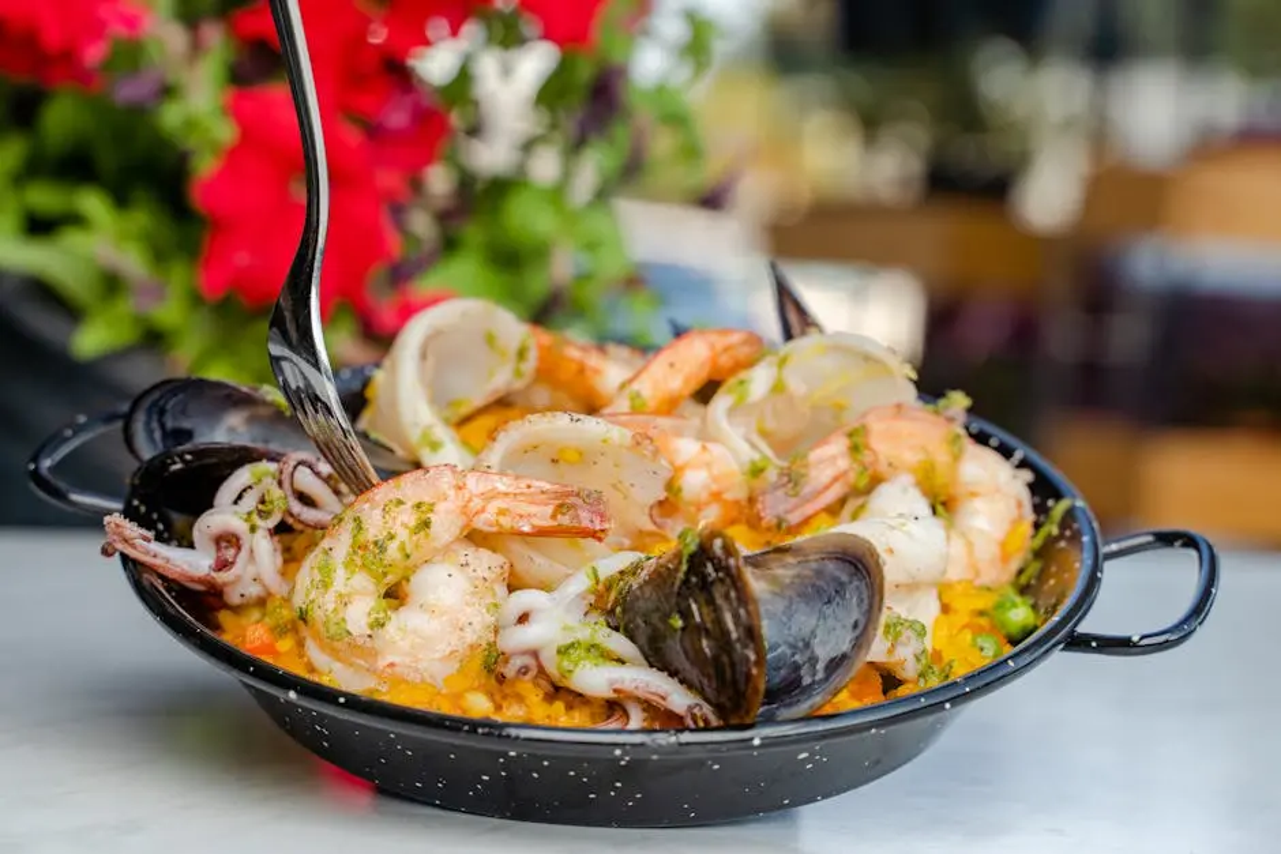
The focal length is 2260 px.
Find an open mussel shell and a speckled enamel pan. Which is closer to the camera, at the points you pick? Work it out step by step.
Open mussel shell: at (236, 418), depth ≈ 55.3 cm
Speckled enamel pan: at (652, 755), depth ≈ 43.4 cm
Depths: 43.4 < 55.3
Closer: speckled enamel pan
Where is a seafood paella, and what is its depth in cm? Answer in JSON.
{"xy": [622, 531], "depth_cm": 51.9}
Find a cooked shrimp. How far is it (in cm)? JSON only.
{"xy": [424, 570], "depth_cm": 47.4}
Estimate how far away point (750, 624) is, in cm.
43.3
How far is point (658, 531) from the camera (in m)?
0.52
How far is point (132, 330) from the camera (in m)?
0.75
